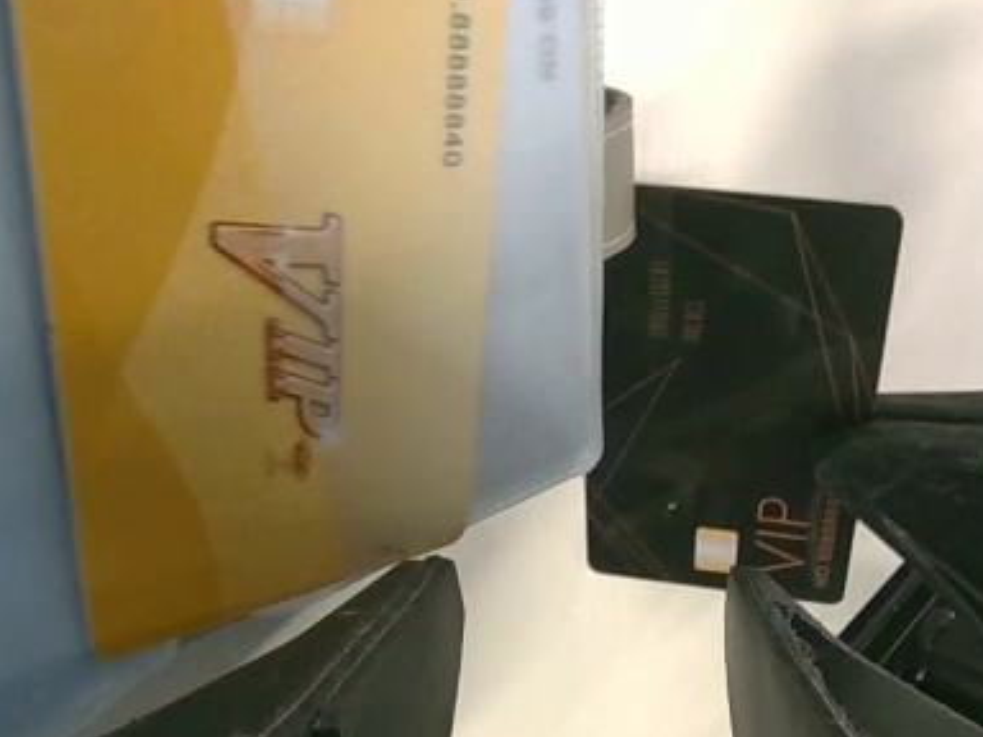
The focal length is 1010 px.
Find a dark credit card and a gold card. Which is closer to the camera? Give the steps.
Dark credit card: pixel (746, 298), depth ≈ 17.0 cm
Gold card: pixel (262, 37), depth ≈ 10.2 cm
Compare the depths: 10.2 < 17.0
Closer to the camera: gold card
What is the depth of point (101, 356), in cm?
10.4
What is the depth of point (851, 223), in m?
0.159
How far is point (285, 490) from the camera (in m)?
0.126
